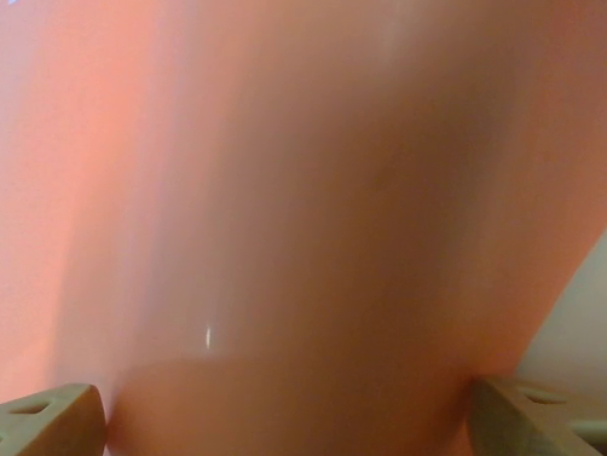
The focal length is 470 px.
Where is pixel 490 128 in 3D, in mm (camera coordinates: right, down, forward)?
(31, -16, 80)

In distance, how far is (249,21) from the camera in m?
0.08

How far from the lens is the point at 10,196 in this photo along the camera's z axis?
0.13 m

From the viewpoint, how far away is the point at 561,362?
0.10 m

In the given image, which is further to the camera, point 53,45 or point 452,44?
point 53,45

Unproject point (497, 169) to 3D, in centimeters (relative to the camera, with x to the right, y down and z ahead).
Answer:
(3.3, -1.0, 8.2)

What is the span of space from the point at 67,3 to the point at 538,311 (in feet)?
0.43

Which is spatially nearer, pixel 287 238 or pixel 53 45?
pixel 287 238

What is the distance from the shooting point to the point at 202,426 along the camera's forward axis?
87 mm

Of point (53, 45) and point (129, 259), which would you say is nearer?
point (129, 259)

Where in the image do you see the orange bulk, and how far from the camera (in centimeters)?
(259, 182), 8.1 centimeters

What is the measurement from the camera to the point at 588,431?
7.3 cm

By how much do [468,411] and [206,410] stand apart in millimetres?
52

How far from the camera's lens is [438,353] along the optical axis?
8.8cm

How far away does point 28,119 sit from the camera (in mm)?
126

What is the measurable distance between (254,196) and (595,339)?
0.232 ft

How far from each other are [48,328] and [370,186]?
92mm

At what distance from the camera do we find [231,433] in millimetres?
86
